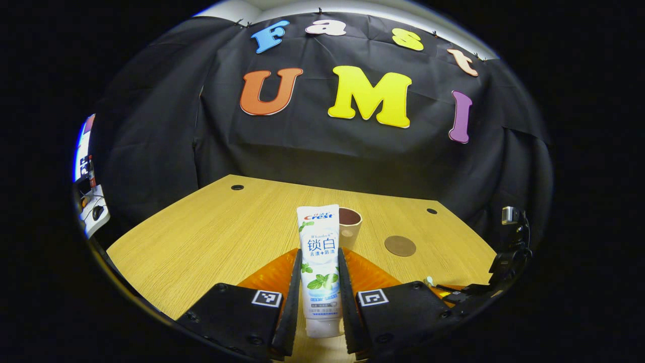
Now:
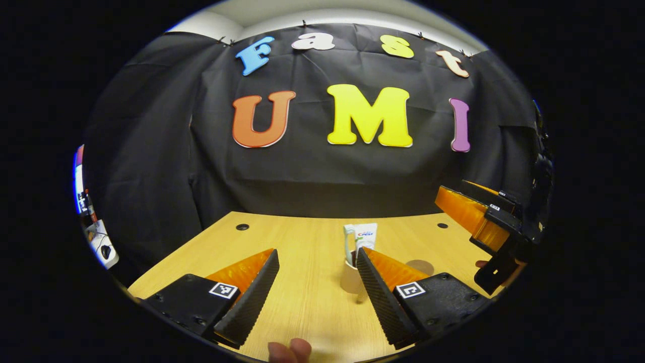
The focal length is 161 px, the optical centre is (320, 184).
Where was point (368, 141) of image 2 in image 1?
[366, 117]
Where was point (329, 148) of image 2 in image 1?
[329, 120]
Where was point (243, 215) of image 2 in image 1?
[239, 177]
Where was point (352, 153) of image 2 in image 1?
[350, 127]
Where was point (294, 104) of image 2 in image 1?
[300, 79]
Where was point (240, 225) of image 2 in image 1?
[235, 185]
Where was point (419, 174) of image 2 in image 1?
[413, 155]
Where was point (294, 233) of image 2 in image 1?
[285, 195]
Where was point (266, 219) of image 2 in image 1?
[260, 182]
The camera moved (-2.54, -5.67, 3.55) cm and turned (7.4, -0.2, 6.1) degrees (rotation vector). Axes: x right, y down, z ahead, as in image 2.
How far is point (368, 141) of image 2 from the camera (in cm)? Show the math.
Same point in image 1: (366, 117)
Lens distortion: too large to triangulate
Depth by eye: about 57.8 cm
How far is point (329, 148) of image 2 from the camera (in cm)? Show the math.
Same point in image 1: (329, 120)
Lens distortion: too large to triangulate
Depth by eye: about 59.7 cm
